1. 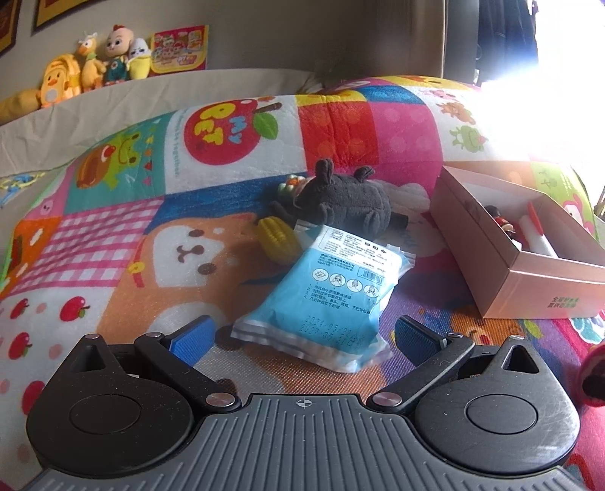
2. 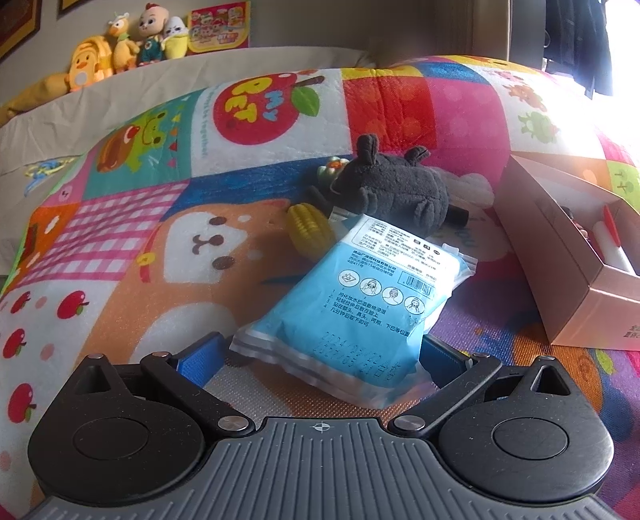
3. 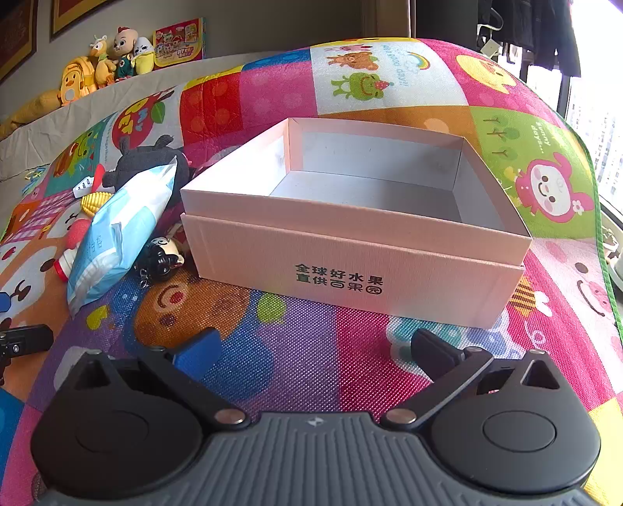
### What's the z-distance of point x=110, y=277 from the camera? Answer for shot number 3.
Close to 6.2 inches.

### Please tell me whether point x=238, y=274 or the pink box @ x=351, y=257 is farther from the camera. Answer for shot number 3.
point x=238, y=274

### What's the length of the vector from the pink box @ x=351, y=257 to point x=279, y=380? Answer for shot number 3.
About 2.9 inches.

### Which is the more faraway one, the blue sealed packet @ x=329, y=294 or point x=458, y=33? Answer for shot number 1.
That's point x=458, y=33.

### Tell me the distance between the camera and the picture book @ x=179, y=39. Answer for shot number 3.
The camera is 34.8 inches from the picture book @ x=179, y=39.

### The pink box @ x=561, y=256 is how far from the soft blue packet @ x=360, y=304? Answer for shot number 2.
That's roughly 6.2 inches.

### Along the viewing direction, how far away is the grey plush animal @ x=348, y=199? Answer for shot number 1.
Estimated at 9.2 inches.

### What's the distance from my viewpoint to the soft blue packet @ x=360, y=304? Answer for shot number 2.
About 5.0 inches.

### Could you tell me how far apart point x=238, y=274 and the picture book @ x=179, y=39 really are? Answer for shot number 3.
They're about 52.1 inches apart.

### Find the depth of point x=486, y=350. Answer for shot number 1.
I'd estimate 3.3 inches.

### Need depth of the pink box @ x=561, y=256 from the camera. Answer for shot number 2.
That's 6.3 inches.

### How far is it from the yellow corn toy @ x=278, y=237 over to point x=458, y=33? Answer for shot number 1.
The distance is about 42.5 inches.

